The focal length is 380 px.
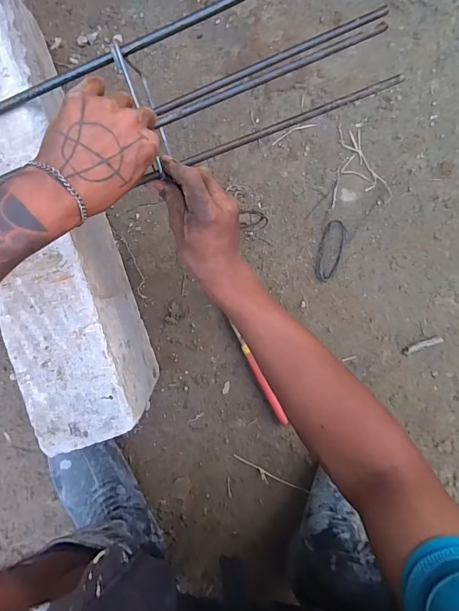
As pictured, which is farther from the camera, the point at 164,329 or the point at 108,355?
the point at 164,329

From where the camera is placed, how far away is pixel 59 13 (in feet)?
1.73

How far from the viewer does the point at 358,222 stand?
1.805 feet

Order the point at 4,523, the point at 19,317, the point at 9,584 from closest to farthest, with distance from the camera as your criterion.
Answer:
the point at 9,584
the point at 19,317
the point at 4,523

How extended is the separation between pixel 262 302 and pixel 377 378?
0.949 ft

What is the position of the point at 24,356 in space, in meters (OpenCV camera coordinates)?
(-0.206, 0.048, 0.366)

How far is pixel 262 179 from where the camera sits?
54.3 centimetres

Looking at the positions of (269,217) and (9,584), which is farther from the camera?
(269,217)

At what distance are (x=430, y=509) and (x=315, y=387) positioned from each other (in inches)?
4.12

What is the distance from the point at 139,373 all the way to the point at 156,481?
21.5cm

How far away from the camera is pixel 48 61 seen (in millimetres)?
493

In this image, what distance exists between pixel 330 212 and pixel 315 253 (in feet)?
0.21

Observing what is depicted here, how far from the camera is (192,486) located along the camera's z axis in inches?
23.05

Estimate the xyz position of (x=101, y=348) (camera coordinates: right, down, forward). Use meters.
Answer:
(-0.128, 0.039, 0.369)

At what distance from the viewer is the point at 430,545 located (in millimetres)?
271

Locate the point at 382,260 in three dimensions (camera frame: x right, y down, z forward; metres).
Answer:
(0.213, -0.070, 0.558)

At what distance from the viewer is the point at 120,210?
0.55 metres

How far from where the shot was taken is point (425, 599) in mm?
256

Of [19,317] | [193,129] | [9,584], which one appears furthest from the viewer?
[193,129]

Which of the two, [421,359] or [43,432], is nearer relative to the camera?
[43,432]

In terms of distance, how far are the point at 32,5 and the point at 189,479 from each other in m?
0.79

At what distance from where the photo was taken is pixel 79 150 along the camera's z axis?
9.51 inches

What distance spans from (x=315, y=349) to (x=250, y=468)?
0.994 feet
